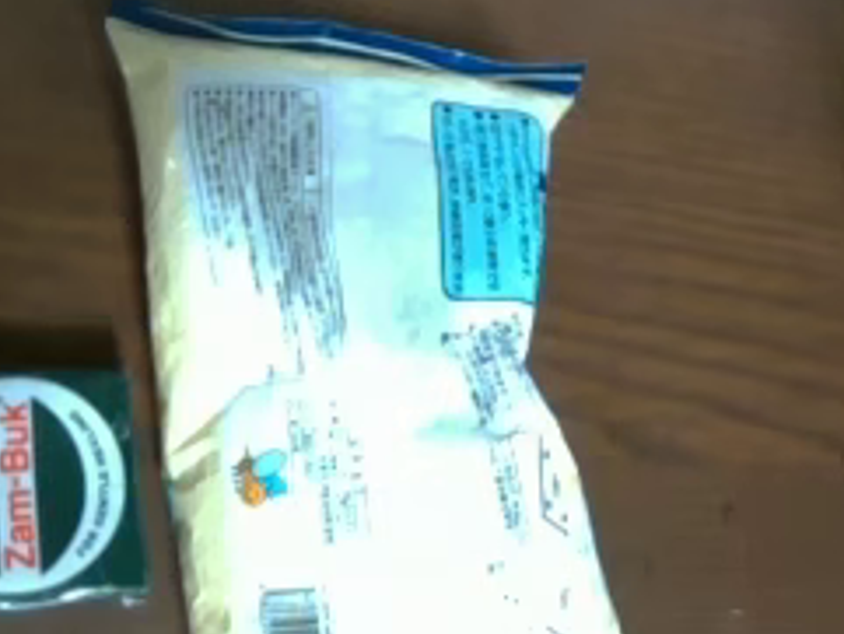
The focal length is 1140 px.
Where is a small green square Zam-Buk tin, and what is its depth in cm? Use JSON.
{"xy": [15, 443], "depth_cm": 29.5}
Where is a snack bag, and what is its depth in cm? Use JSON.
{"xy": [404, 611], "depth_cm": 30.5}
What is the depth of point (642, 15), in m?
0.419
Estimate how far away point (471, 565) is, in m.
0.307
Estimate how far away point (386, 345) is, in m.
0.300
